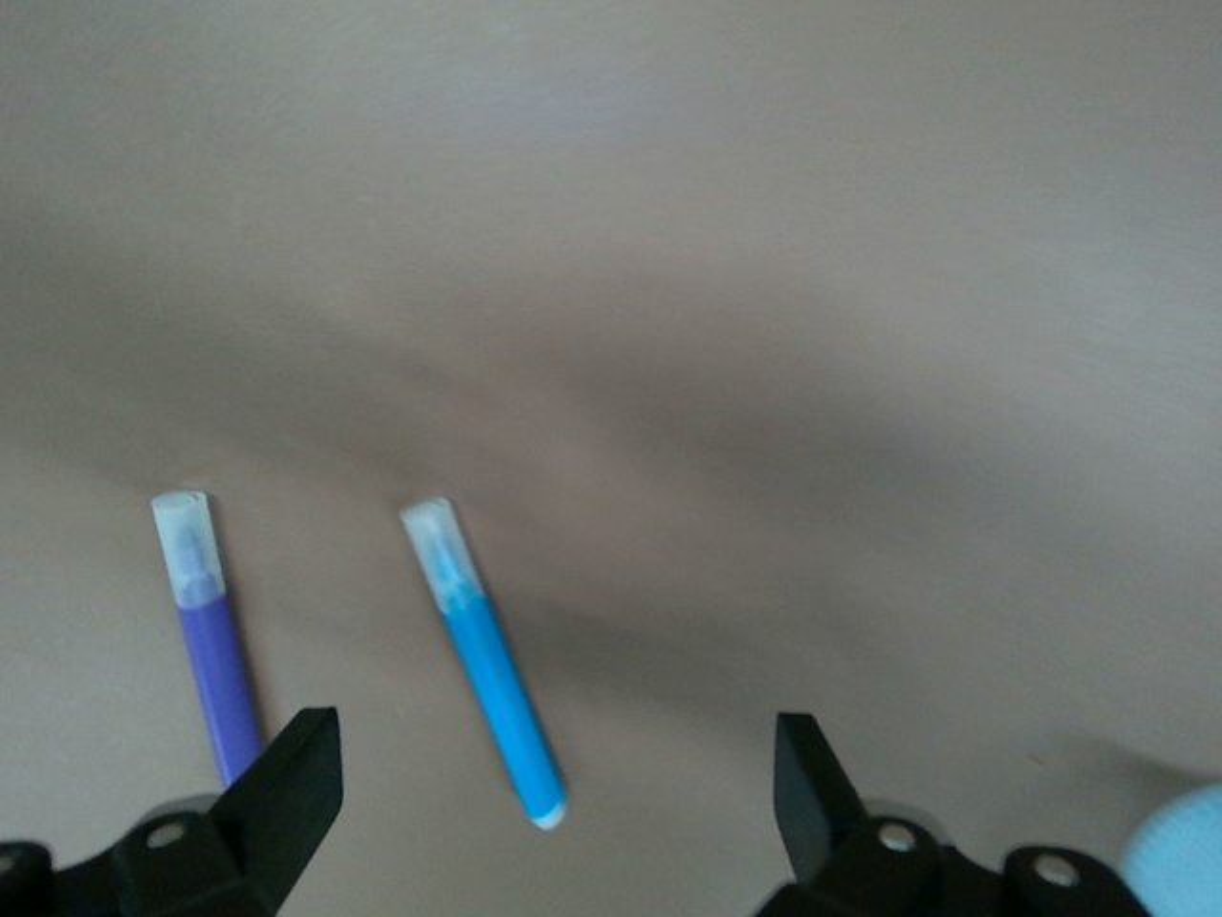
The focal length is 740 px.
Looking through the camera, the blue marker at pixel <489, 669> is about 10 in away.
